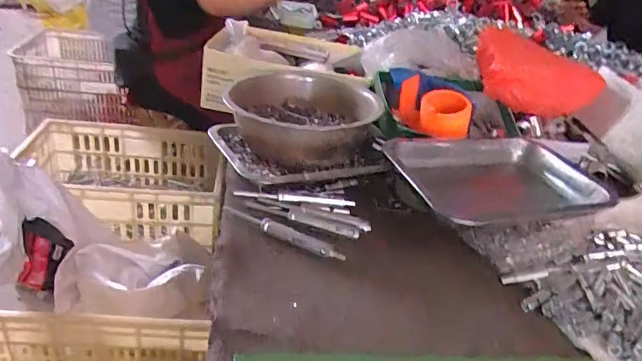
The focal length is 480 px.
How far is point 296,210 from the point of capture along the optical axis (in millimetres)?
599

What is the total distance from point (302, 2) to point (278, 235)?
105.7 cm

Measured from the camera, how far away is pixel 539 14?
1.315 meters

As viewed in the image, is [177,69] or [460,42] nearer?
[460,42]

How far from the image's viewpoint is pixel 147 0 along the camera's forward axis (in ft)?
4.670

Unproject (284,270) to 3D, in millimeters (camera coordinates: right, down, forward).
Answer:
(-38, 94, 497)

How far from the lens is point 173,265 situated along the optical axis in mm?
983

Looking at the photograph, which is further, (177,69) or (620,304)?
(177,69)

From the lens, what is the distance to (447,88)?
0.716 m

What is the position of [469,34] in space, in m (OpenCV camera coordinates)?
(0.349, -0.342, 1.118)

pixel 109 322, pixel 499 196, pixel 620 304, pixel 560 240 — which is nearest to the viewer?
pixel 620 304

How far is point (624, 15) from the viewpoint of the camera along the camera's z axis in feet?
5.421

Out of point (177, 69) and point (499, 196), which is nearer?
point (499, 196)

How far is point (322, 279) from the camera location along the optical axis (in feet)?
1.641

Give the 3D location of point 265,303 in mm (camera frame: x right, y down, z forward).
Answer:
(-53, 116, 452)

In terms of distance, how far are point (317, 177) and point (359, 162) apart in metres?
0.063

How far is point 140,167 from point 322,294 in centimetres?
108.8

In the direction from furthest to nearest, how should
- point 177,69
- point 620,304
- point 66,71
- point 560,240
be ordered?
point 66,71 > point 177,69 > point 560,240 > point 620,304

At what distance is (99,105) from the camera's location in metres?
1.646

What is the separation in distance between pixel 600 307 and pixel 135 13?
1548mm

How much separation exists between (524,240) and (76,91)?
1569 millimetres

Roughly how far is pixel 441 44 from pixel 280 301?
521 millimetres

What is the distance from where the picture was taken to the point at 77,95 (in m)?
1.647
